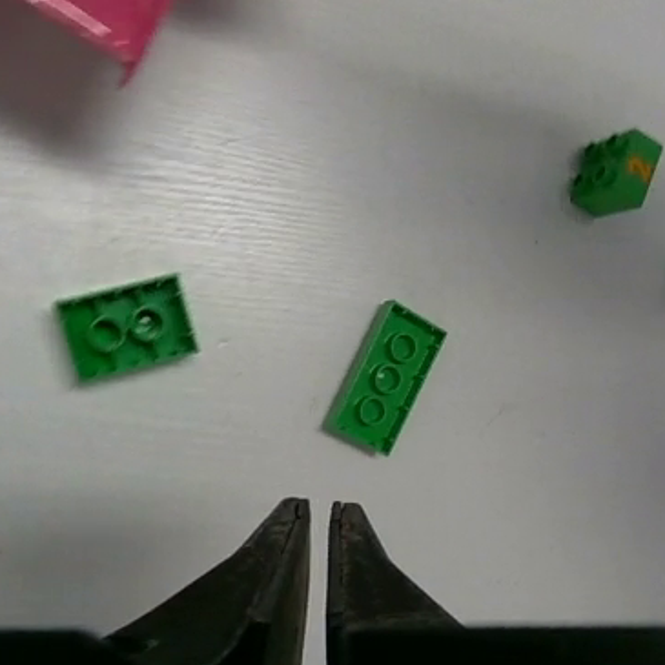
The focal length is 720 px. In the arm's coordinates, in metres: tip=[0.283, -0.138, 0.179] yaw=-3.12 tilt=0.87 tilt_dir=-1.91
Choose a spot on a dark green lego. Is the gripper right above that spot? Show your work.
Dark green lego: at (616, 170)
Spot straight below the gripper: (184, 442)
Offset right in the picture ≈ 0.195 m
Offset up in the picture ≈ 0.122 m
Picture right, in the arm's axes = (cos(yaw), sin(yaw)) = (cos(-3.12), sin(-3.12)) = (-1.000, -0.022)
Picture up, in the arm's axes = (-sin(yaw), cos(yaw)) = (0.022, -1.000)
Move = offset right × picture right + offset up × picture up = 0.195 × (-1.000, -0.022) + 0.122 × (0.022, -1.000) = (-0.192, -0.126) m
Target = tip + move = (0.283, -0.138) + (-0.192, -0.126) = (0.091, -0.264) m
Distance to move = √((-0.192)² + (-0.126)²) = 0.230 m
Lined up (within 0.02 m)? 0.230 ≥ 0.02, so no
